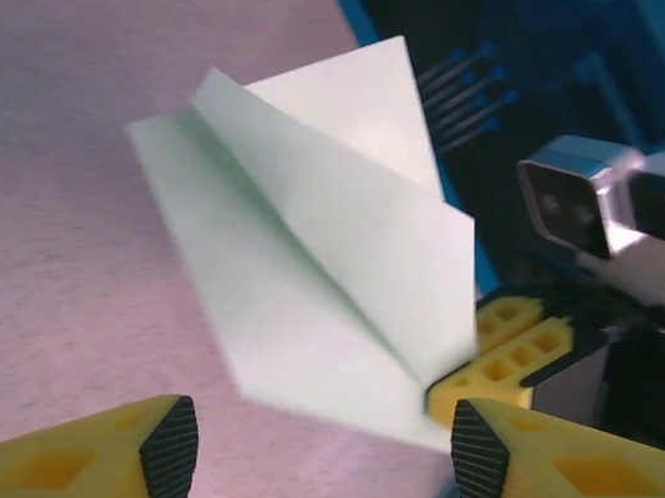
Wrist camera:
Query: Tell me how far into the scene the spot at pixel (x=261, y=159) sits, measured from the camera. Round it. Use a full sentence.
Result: The distance between the camera and the spot at pixel (x=261, y=159) comes out to 14 centimeters.
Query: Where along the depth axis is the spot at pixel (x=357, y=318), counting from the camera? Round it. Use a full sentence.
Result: The spot at pixel (x=357, y=318) sits 18 centimeters from the camera.
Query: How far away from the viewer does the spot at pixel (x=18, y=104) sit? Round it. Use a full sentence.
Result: The scene depth at the spot at pixel (x=18, y=104) is 36 centimeters.
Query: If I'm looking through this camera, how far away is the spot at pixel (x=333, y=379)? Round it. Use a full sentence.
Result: The distance from the camera to the spot at pixel (x=333, y=379) is 18 centimeters.
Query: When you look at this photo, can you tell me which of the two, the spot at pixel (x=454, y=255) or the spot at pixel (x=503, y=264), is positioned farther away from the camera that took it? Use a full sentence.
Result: Ranking the spot at pixel (x=454, y=255) and the spot at pixel (x=503, y=264) by depth, the farther comes out as the spot at pixel (x=503, y=264).
